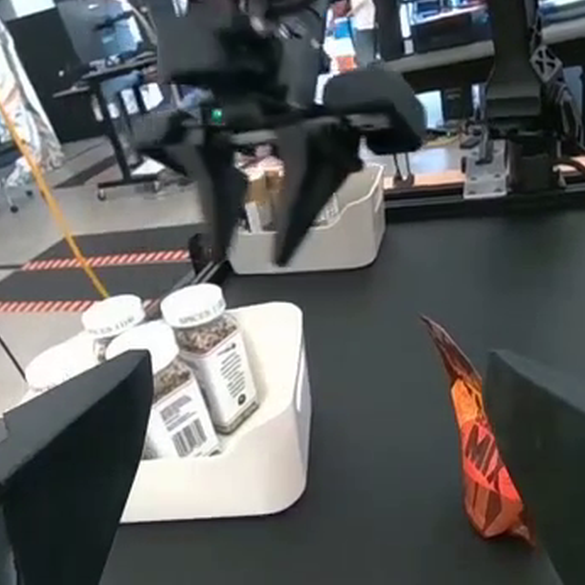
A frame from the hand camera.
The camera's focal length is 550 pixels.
Question: The white-lidded jar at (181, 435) is where the orange taco sachet has to end up. Which way does it move, left or right?
Answer: left

Question: In the wrist camera image, does the orange taco sachet need to be moved right or left to be at the white lid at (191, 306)?
Answer: left

Question: moving the gripper 50 centimetres forward: do the fingertips end up past the white-lidded jar?
Answer: yes

Question: Vertically in the image, from the white lid to the orange taco sachet: up or down?
Answer: down

Question: Toward the white lid, does the white-lidded jar need to move up or down in the image?
Answer: up

